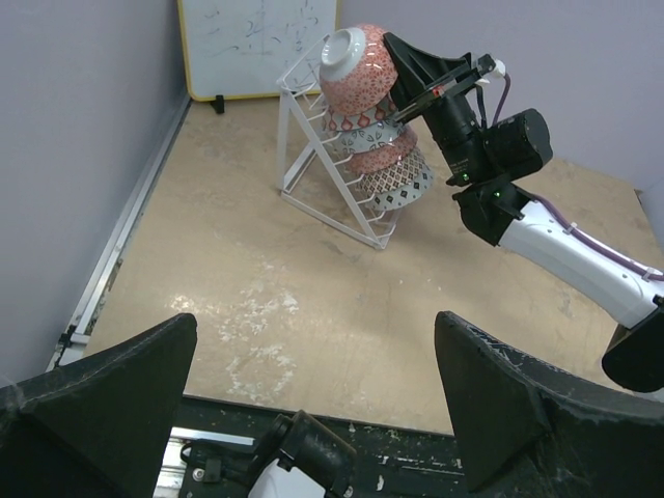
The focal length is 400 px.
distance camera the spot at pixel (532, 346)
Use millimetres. 685 mm.
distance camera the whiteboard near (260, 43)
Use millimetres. 709 mm.
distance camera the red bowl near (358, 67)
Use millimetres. 472 mm.
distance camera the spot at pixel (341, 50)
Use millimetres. 478 mm.
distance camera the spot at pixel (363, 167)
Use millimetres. 587 mm.
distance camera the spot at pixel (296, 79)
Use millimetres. 540 mm.
